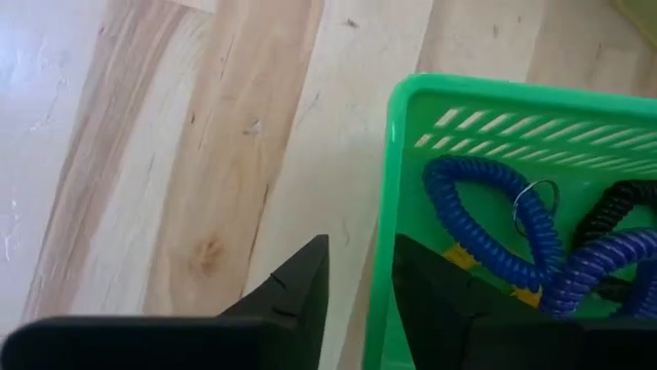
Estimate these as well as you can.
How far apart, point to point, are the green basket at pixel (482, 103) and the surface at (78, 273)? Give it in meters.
0.16m
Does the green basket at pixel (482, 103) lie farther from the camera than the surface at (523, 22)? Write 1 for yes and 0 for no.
0
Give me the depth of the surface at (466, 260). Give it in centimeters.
13cm
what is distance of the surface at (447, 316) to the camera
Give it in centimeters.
7cm
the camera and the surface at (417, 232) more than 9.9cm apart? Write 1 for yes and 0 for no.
1
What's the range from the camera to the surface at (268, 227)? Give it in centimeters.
14cm
